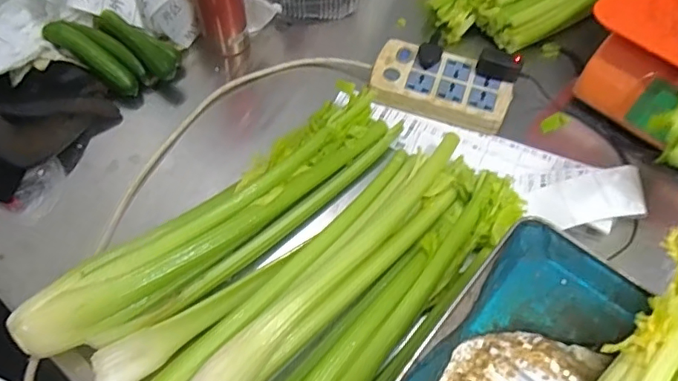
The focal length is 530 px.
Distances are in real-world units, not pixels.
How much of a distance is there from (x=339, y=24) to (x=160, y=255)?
1.554 ft

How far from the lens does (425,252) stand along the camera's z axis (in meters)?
0.544

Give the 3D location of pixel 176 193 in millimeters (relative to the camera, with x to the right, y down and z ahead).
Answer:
(-195, 4, 632)

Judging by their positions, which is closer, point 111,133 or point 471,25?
point 111,133

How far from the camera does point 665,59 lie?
0.606m

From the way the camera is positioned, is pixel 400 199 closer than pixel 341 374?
No

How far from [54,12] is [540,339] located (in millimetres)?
681

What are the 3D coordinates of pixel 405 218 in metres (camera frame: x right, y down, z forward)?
(0.073, 0.031, 0.574)

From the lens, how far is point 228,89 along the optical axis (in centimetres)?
70.4

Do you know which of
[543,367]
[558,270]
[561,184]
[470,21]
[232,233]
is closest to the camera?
[543,367]

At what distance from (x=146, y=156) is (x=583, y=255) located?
49.3cm

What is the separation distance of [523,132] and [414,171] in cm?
25.4

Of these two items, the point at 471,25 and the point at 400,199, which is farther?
the point at 471,25

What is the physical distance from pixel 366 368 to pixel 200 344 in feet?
0.502

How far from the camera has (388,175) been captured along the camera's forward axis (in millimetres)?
604

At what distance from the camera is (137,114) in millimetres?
687

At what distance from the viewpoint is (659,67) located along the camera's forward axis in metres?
0.629

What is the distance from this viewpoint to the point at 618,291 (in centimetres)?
46.7

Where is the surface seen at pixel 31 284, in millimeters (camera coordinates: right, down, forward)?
(-317, 97, 543)

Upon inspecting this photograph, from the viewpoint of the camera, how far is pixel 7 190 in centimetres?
60.2

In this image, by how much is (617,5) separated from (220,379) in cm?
61.9

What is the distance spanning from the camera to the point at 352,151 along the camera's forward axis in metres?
0.627

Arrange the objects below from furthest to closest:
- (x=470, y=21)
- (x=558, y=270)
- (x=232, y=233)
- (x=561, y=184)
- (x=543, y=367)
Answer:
(x=470, y=21) → (x=561, y=184) → (x=232, y=233) → (x=558, y=270) → (x=543, y=367)
